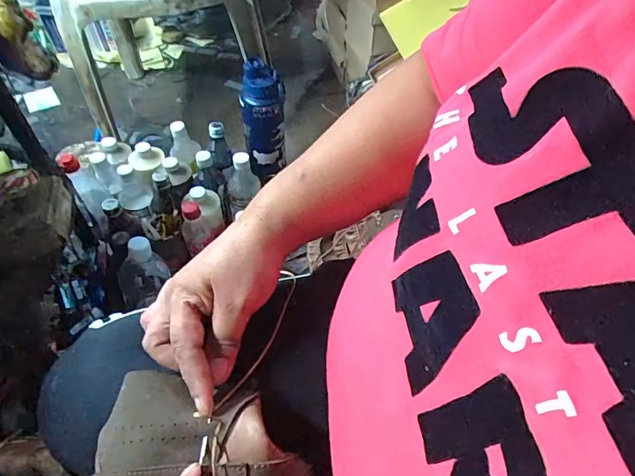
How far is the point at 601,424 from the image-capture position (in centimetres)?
12.4

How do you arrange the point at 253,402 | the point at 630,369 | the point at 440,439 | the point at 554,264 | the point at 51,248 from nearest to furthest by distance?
the point at 630,369 → the point at 554,264 → the point at 440,439 → the point at 253,402 → the point at 51,248

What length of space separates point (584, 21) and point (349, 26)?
109.2 centimetres

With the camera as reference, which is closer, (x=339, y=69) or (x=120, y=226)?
(x=120, y=226)

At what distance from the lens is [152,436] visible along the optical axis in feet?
0.87

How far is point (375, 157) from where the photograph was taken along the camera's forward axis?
1.032ft

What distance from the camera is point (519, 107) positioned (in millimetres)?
177

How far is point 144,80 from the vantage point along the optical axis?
130.2 cm

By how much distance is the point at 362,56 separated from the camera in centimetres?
123.4

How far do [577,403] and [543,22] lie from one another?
0.15 metres

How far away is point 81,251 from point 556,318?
852mm

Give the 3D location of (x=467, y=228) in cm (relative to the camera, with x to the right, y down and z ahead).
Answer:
(6.0, -0.4, 17.4)

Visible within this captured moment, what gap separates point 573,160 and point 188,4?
0.87m

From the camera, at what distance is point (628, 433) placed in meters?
0.12

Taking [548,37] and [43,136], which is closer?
[548,37]

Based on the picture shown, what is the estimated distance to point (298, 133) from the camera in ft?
4.35

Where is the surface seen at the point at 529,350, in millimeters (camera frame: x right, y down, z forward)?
(70, 37, 145)

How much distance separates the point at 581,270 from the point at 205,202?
0.75 meters

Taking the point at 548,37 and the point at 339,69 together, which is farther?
the point at 339,69

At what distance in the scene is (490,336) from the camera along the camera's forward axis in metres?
0.16

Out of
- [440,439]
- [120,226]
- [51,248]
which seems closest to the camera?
[440,439]

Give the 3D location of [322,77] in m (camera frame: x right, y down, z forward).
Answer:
(0.013, -0.464, 1.267)

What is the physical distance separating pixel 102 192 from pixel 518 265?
860mm
